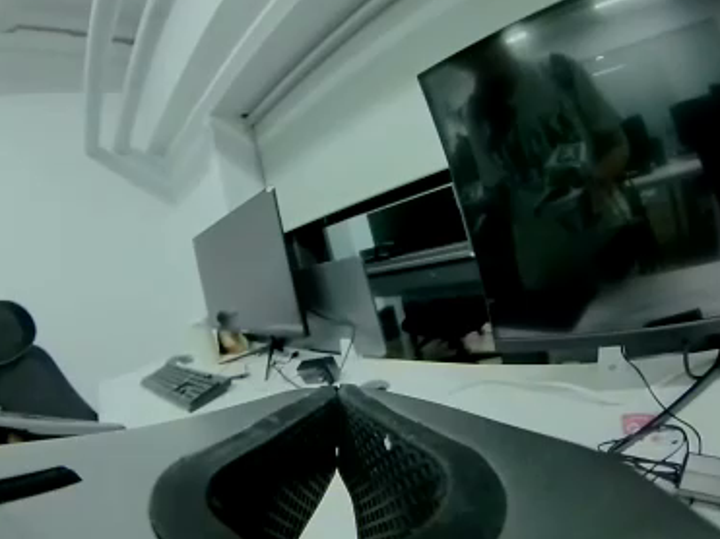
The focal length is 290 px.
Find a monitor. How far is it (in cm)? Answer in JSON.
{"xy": [239, 253], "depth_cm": 79.6}
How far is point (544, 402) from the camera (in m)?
0.320
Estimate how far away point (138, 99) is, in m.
1.191
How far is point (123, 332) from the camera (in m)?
1.426
